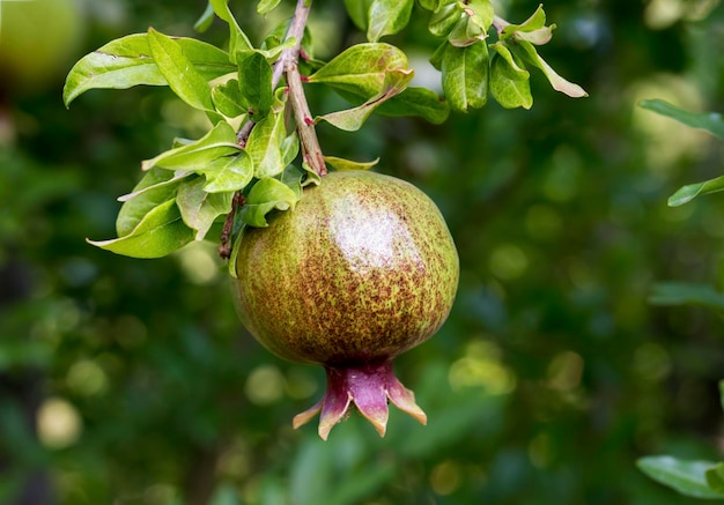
gripper opening for the unripe green pomegranate near (349, 289) - 3.1 inches
width across the green leaf near (139, 66) - 0.7 inches
the green leaf near (139, 66) longest dimension - 2.3 inches
